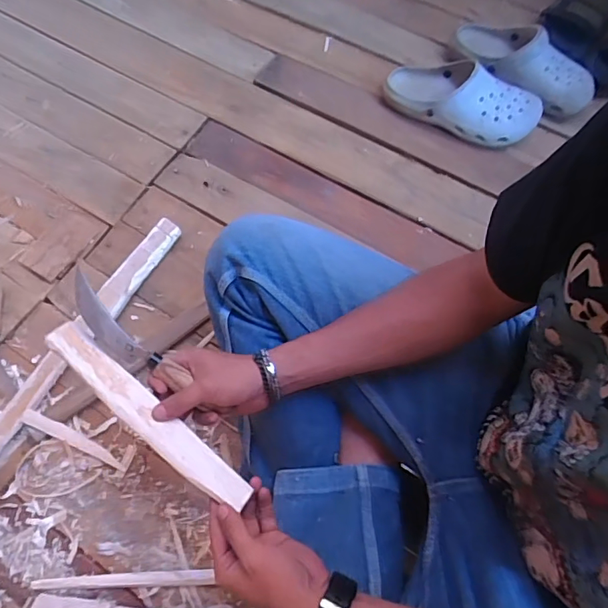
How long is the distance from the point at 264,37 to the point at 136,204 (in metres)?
0.45

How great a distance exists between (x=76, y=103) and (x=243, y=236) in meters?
0.62

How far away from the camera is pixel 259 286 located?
53.9 cm

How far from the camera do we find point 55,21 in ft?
3.35

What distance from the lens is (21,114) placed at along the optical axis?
933 millimetres

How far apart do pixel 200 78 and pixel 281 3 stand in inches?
10.01

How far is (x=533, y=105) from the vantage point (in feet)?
2.84

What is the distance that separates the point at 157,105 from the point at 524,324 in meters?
0.76

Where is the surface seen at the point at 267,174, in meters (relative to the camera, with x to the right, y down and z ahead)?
(-0.064, -0.228, 0.868)

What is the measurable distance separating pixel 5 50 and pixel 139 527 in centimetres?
96.4

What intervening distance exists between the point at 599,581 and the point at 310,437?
0.965 ft

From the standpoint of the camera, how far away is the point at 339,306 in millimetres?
553

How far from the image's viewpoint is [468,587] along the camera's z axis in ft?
1.52

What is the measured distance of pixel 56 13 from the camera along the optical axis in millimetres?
1039

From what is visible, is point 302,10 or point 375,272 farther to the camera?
point 302,10

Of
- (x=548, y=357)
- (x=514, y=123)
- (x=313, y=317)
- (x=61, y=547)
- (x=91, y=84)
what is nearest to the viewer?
(x=548, y=357)

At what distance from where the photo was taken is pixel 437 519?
502 mm

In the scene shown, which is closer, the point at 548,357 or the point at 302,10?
the point at 548,357

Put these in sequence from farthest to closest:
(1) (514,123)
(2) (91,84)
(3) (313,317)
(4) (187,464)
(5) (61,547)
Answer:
(2) (91,84) > (1) (514,123) > (5) (61,547) > (3) (313,317) > (4) (187,464)

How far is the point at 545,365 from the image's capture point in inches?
16.34

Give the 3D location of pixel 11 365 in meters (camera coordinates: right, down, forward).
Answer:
(-0.436, 0.092, 0.734)

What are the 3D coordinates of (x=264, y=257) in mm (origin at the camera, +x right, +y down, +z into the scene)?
(-43, -51, 547)
